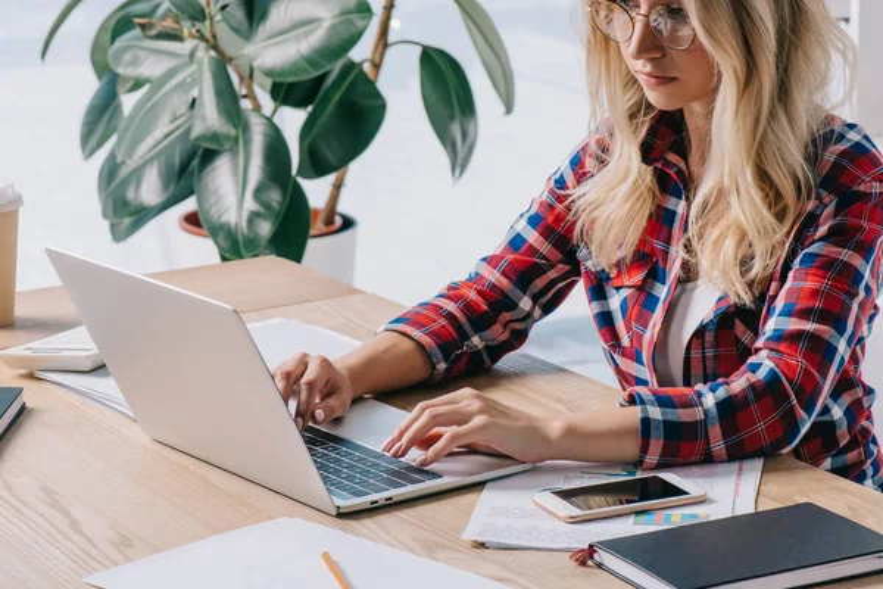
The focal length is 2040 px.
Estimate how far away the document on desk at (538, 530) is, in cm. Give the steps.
Opposite edges: (472, 509), (755, 503)
True span across the view ≈ 25.8 cm
Span in pixels = √((755 − 472)² + (509 − 503)²) = 283 px
Distance = focal length × true span ÷ span in pixels = 2040 × 25.8 ÷ 283 = 186.0 cm
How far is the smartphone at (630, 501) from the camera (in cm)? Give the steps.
Opposite edges: (541, 509), (695, 486)
True span across the view ≈ 14.3 cm
Span in pixels = √((695 − 541)² + (509 − 486)²) = 156 px
Distance = focal length × true span ÷ span in pixels = 2040 × 14.3 ÷ 156 = 187.0 cm
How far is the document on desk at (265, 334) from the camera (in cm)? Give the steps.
Opposite edges: (35, 373), (356, 341)
True span across the view ≈ 36.8 cm
Span in pixels = √((356 − 35)² + (373 − 341)²) = 323 px
Distance = focal length × true span ÷ span in pixels = 2040 × 36.8 ÷ 323 = 232.4 cm
